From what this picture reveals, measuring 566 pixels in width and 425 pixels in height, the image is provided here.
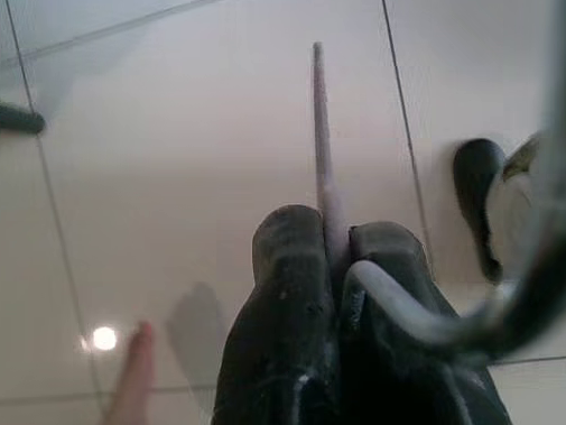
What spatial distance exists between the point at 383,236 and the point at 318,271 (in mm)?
19

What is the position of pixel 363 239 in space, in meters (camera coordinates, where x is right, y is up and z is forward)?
(0.015, -0.005, 0.083)

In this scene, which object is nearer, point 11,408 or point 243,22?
point 243,22

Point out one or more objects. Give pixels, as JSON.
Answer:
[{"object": "thin pinkish-grey hanger bar", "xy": [322, 146]}]

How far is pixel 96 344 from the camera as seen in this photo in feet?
2.622

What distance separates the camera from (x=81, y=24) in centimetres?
73.8

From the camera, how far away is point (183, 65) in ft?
2.233

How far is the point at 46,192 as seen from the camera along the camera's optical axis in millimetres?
785

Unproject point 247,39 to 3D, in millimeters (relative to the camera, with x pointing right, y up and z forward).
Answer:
(-51, 248, 644)

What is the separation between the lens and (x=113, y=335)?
2.574ft

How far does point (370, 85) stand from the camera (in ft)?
1.982

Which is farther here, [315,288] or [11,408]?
[11,408]

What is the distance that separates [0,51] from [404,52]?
67.9 cm

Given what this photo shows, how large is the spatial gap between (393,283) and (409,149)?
0.572 metres

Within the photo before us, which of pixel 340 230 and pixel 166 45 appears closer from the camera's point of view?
pixel 340 230

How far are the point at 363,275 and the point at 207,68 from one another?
0.652 metres

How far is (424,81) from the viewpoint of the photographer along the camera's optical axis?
0.595 m

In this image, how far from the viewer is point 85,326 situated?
80.1cm
